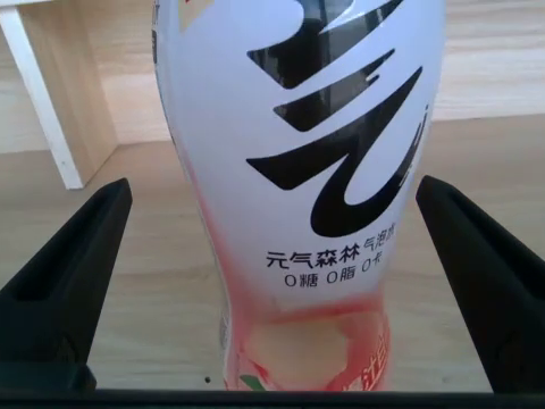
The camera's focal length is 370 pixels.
- Estimate, in the real 3D scene, the distance from the point at [458, 31] to the bottle seen at [302, 194]. Answer in m. Answer in JSON.
- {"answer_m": 0.351}
- Out of the bottle seen at [302, 194] and the point at [486, 36], which one is the farther away? Answer in JSON.
- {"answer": "point at [486, 36]"}
- Find the distance between the point at [345, 344] and the camera. Answer in m. Answer in JSON.
- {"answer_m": 0.109}
- Distance of the point at [210, 276] from camera < 0.4 metres? Answer in JSON.
- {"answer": true}
- Find which of the point at [458, 31] and the point at [360, 63] lies farther from the camera. Answer in JSON.
- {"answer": "point at [458, 31]"}
- Where along the depth axis is the point at [365, 23], counting from the camera? Answer in m. Answer in JSON.
- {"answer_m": 0.057}
- What's the distance from my viewpoint to the point at [541, 335]? Answer in m. Answer in JSON.
- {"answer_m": 0.072}
